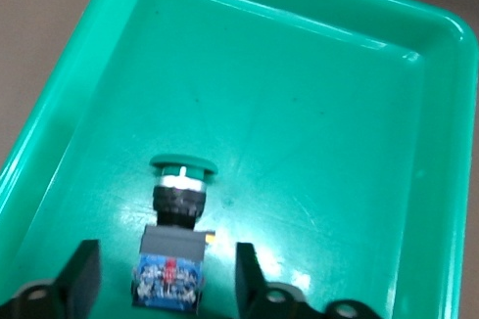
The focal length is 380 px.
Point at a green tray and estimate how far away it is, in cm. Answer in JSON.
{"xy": [323, 87], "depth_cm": 26.1}
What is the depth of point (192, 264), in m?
0.19
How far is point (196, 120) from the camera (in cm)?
24.9
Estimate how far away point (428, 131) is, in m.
0.24
